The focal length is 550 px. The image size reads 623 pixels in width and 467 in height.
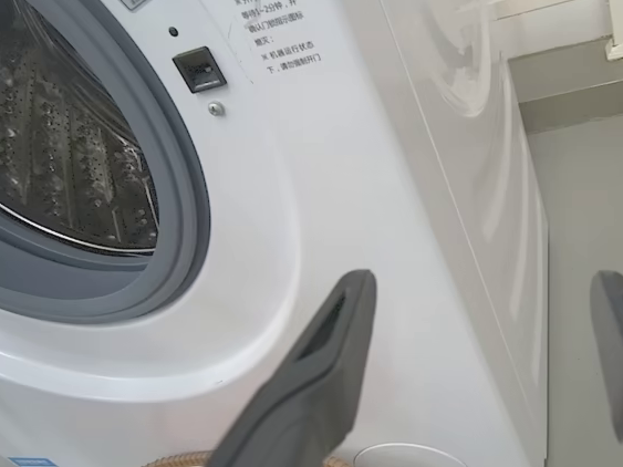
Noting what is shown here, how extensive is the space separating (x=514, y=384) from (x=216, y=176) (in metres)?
0.281

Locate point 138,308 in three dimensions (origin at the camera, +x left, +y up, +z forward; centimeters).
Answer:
(12.8, -5.9, 47.7)

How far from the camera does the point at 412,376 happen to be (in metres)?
0.400

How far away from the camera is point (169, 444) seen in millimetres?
576

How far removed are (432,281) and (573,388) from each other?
343mm

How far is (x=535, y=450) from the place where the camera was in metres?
0.462

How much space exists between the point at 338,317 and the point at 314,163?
0.719ft

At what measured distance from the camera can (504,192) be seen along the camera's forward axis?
1.669 ft

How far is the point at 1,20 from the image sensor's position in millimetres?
762

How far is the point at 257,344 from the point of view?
0.451m

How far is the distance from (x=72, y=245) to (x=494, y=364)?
1.345 ft

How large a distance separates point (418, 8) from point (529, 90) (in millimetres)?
827

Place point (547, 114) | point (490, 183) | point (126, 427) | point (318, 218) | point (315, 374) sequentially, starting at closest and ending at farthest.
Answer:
point (315, 374) → point (318, 218) → point (490, 183) → point (126, 427) → point (547, 114)

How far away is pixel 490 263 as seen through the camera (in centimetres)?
42.0

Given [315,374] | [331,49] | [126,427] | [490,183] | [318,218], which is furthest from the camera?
[126,427]

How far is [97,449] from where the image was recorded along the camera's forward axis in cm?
62.8

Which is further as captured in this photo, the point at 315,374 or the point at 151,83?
the point at 151,83

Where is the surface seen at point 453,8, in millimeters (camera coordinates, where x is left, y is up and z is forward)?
(-116, 189, 447)

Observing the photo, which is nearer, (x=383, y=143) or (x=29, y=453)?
(x=383, y=143)

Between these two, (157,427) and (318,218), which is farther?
(157,427)

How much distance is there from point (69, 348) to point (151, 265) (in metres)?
0.171

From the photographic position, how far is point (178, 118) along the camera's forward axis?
352mm

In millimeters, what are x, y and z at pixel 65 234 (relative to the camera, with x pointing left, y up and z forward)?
(222, -1, 596)
